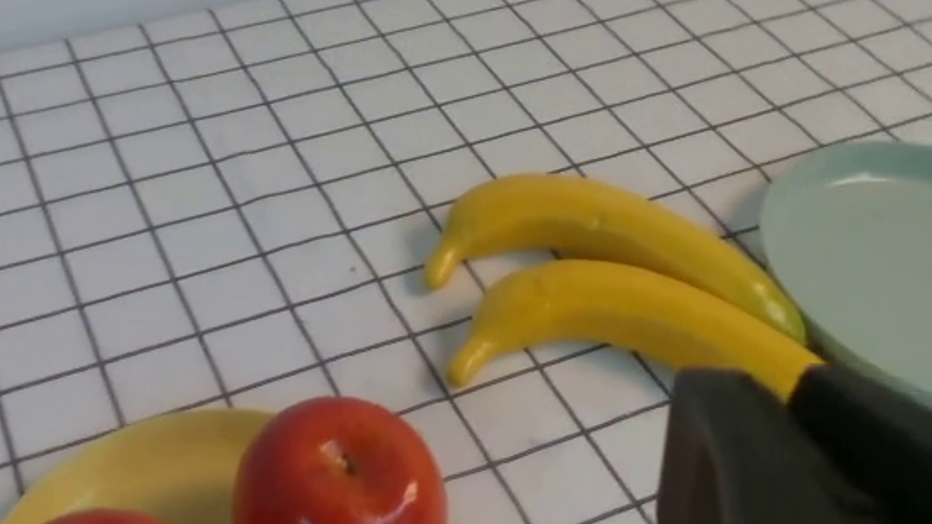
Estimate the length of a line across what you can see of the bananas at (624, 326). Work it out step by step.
True size ≈ 13.7 cm
Edges: (473, 321), (782, 333)
Size in pixels = √((782 - 473)² + (333 - 321)²) = 309 px
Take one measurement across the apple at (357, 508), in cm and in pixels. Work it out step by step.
True size ≈ 7.7 cm
Edges: (233, 508), (446, 508)
Size in pixels = 446 - 233 = 213 px
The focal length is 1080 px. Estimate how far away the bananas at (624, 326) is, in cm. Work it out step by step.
Distance from the camera = focal length × true size / size in pixels = 1080 × 13.7 / 309 = 47.9 cm
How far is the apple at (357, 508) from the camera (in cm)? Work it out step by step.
Distance from the camera = focal length × true size / size in pixels = 1080 × 7.7 / 213 = 39.0 cm
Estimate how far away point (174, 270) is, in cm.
56.0
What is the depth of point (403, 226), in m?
0.584
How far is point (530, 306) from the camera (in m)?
0.504
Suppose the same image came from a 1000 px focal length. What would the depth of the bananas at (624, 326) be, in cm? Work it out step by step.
Distance from the camera = focal length × true size / size in pixels = 1000 × 13.7 / 309 = 44.3 cm
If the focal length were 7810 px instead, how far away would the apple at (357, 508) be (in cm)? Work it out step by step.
Distance from the camera = focal length × true size / size in pixels = 7810 × 7.7 / 213 = 282.3 cm
